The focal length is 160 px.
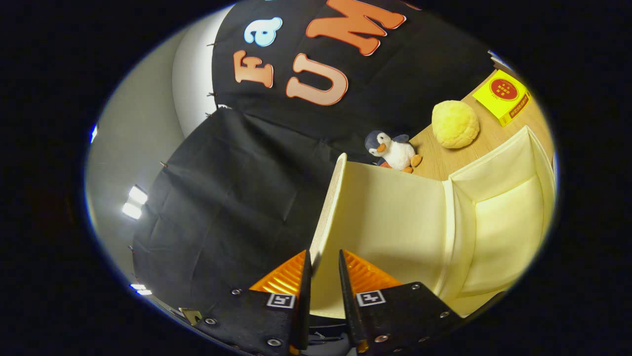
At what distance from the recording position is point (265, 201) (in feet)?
2.660

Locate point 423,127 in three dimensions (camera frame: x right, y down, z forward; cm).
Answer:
(49.9, -31.9, 63.6)

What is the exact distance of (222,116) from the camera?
883mm

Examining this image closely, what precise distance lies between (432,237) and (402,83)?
65.8cm

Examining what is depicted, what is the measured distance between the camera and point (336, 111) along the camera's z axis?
0.748 m

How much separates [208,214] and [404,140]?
974 millimetres

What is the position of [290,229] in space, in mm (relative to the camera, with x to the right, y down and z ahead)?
(-164, 269, 803)

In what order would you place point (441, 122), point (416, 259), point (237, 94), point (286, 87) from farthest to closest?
point (237, 94)
point (286, 87)
point (441, 122)
point (416, 259)

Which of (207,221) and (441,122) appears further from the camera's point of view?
(207,221)

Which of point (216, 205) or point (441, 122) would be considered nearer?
point (441, 122)

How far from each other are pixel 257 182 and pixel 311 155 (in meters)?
0.364

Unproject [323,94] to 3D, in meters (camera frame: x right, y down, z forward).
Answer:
(0.008, -0.499, 0.670)

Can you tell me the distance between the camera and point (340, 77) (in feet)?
1.823

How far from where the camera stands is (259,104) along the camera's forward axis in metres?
0.834

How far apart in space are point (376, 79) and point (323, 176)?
0.662m

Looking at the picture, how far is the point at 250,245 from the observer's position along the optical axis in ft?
2.309

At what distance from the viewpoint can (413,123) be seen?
64.4 cm

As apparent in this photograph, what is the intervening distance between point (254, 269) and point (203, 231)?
34.5cm

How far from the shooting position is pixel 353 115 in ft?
2.440

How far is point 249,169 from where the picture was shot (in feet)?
2.753

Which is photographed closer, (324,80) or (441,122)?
(441,122)

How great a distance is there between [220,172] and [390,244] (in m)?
0.903

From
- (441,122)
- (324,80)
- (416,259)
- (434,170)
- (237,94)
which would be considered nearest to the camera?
(416,259)
